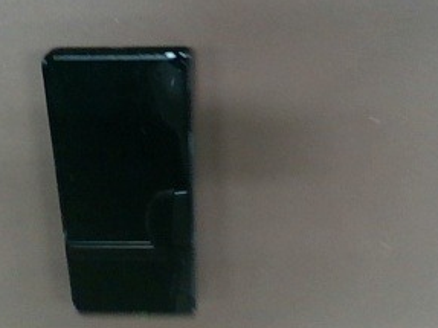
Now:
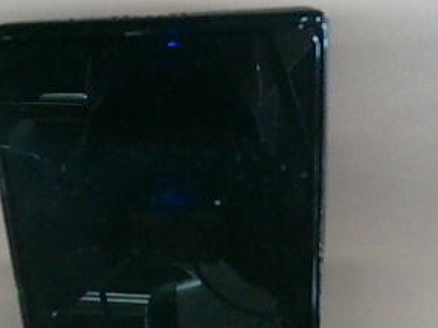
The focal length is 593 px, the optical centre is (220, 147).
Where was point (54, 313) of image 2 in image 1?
moved
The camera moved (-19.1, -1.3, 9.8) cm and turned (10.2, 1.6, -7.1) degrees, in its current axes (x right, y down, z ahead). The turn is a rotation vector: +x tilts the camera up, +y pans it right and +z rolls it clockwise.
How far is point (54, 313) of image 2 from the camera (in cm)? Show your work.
In image 1: it moved, so can't triangulate
Estimated depth ≈ 14.0 cm
